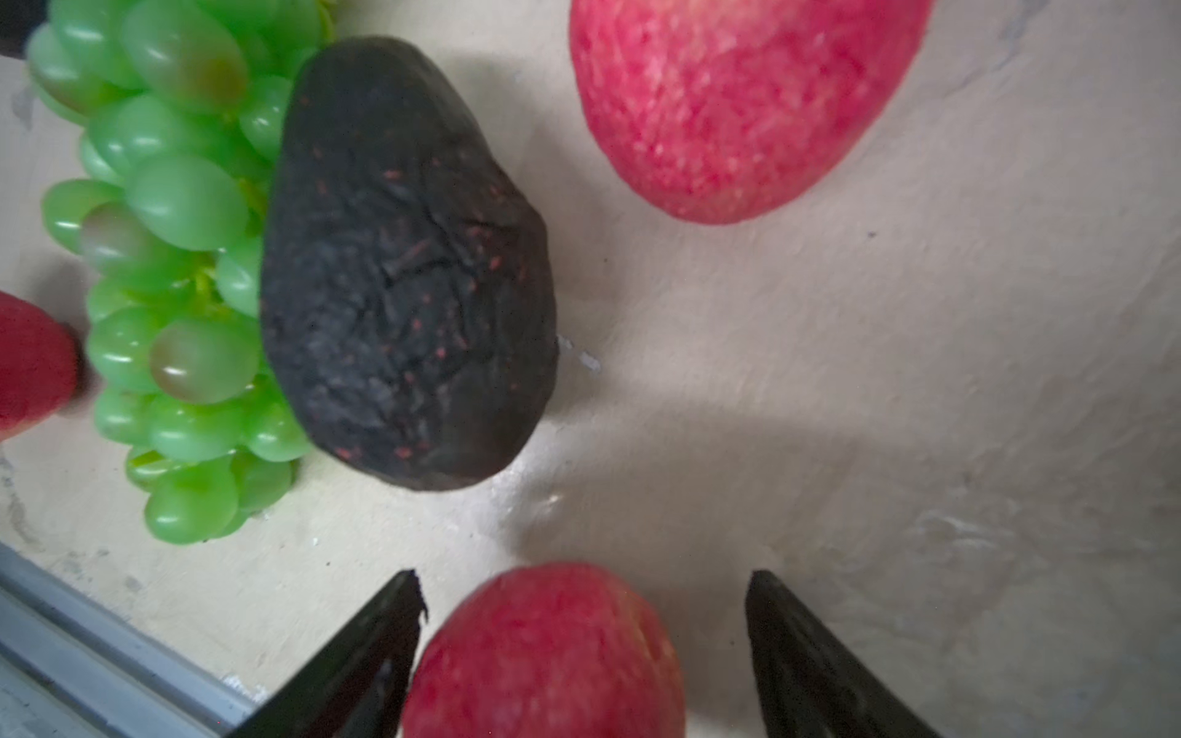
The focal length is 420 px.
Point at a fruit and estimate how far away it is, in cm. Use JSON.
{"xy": [732, 96], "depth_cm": 6.0}
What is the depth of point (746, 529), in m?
0.103
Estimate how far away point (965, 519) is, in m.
0.092
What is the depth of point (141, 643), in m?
0.162
